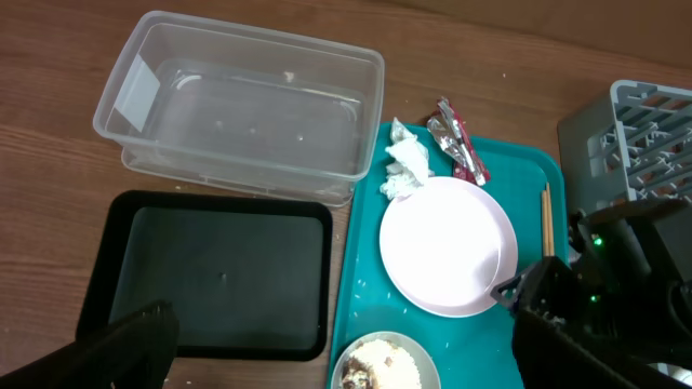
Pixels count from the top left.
how far the pale pink plate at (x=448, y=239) from gripper fingers
Measure in m. Answer: ~0.411 m.
